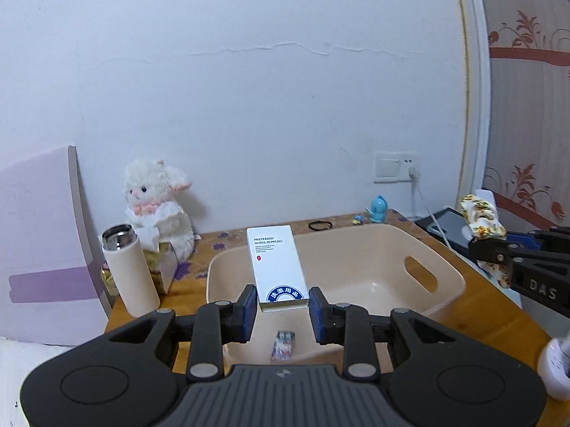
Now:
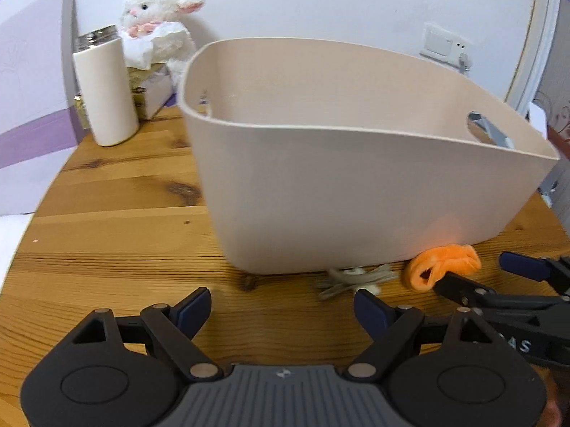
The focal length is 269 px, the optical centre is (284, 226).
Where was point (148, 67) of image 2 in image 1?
[158, 249]
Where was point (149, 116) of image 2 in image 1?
[166, 291]
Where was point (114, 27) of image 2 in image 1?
[131, 228]
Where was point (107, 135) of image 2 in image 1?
[137, 310]
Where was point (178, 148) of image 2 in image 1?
hidden
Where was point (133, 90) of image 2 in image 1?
[151, 272]
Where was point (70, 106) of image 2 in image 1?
[88, 264]
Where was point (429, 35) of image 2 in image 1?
[379, 163]
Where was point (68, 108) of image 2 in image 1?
[87, 266]
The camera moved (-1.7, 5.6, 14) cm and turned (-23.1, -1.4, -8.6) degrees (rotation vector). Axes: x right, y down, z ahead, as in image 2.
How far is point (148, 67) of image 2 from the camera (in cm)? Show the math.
Same point in image 1: (158, 249)
Lens distortion: too large to triangulate
Estimated depth ≈ 30.8 cm
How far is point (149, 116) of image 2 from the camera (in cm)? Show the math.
Same point in image 1: (166, 291)
Lens distortion: too large to triangulate
Estimated depth ≈ 32.6 cm
